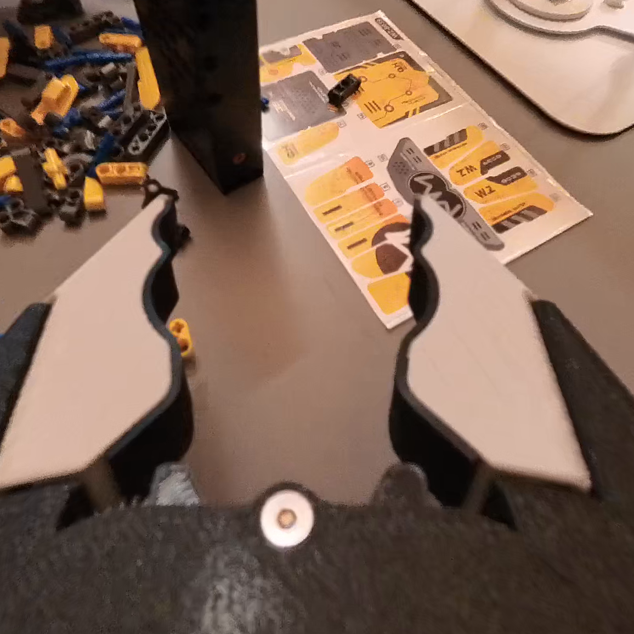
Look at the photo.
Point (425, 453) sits 78 millimetres from the camera.
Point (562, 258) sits 215 millimetres from the camera.
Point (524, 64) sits 260 millimetres from the camera.
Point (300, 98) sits 239 millimetres from the camera.
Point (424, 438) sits 76 millimetres from the camera.
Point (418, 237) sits 131 millimetres from the camera.
